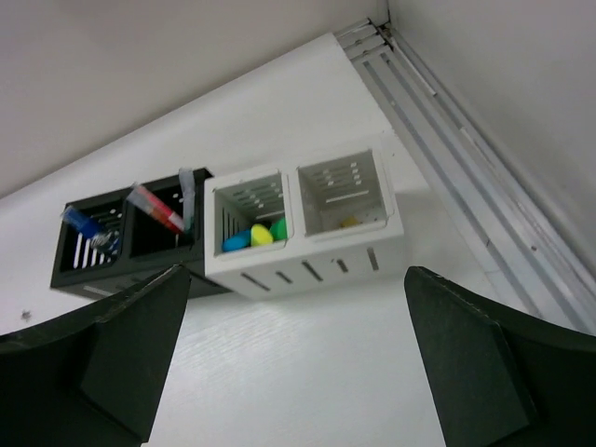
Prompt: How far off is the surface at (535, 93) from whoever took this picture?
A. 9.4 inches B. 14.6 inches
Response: B. 14.6 inches

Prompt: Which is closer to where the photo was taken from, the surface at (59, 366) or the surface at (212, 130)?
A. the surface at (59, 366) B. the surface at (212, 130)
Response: A. the surface at (59, 366)

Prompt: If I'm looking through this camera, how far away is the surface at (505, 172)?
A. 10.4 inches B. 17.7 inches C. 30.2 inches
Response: B. 17.7 inches

